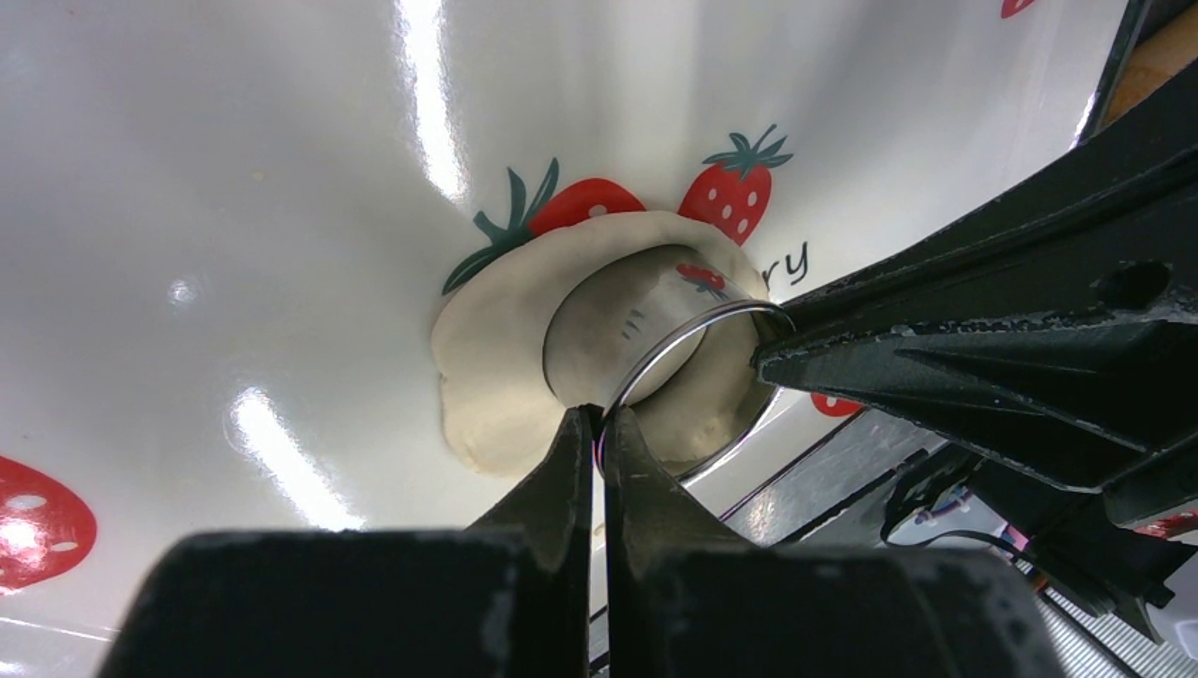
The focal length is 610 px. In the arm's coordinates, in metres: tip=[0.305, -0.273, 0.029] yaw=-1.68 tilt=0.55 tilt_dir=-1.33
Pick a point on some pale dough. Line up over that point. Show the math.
Pale dough: pixel (500, 408)
Where the gripper would land: (576, 386)
Error right in the picture ≈ -0.017 m
Error up in the picture ≈ -0.008 m
Picture right, in the arm's axes = (cos(yaw), sin(yaw)) = (cos(-1.68), sin(-1.68)) = (-0.109, -0.994)
Picture up, in the arm's axes = (-sin(yaw), cos(yaw)) = (0.994, -0.109)
Move = error right · picture right + error up · picture up = -0.017 · (-0.109, -0.994) + (-0.008) · (0.994, -0.109) = (-0.006, 0.018) m
Goal = tip + move = (0.305, -0.273) + (-0.006, 0.018) = (0.299, -0.255) m
Distance to move = √((-0.006)² + 0.018²) = 0.019 m
Lined up already (within 0.02 m)? 0.019 < 0.02, so yes
